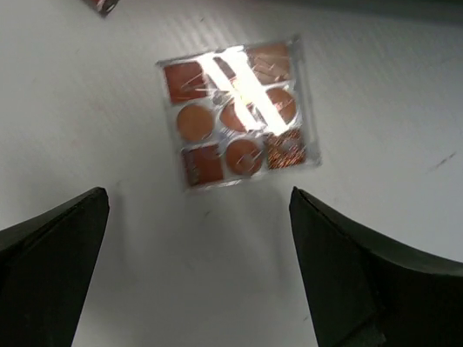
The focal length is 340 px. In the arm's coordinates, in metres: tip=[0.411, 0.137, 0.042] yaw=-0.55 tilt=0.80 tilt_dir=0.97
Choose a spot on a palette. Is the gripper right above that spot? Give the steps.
Palette: pixel (238, 110)
Where the gripper would land: (197, 186)
Offset right in the picture ≈ 0.021 m
Offset up in the picture ≈ 0.040 m
Picture right, in the arm's axes = (cos(yaw), sin(yaw)) = (cos(-0.55), sin(-0.55)) = (0.853, -0.523)
Picture up, in the arm's axes = (-sin(yaw), cos(yaw)) = (0.523, 0.853)
Move = offset right * picture right + offset up * picture up = 0.021 * (0.853, -0.523) + 0.040 * (0.523, 0.853) = (0.039, 0.023) m
Target = tip + move = (0.411, 0.137) + (0.039, 0.023) = (0.450, 0.160) m
Distance to move = sqrt(0.039^2 + 0.023^2) = 0.045 m
Lined up (within 0.02 m)? 0.045 >= 0.02, so no
